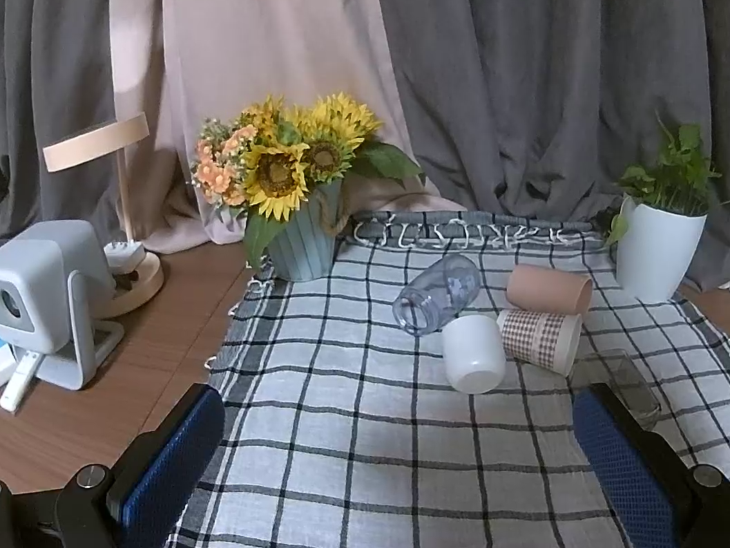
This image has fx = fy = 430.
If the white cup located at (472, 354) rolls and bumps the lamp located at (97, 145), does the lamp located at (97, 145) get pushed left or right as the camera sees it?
Left.
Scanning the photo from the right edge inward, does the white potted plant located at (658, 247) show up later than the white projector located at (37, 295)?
No.
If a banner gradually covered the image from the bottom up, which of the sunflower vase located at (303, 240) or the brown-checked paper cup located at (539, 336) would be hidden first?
The brown-checked paper cup.
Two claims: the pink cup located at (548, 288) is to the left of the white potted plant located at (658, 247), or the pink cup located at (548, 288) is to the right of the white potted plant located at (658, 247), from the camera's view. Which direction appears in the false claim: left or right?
Right.
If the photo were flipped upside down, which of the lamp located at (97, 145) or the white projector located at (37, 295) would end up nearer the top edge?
The white projector.
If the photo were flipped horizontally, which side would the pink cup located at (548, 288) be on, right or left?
Left.
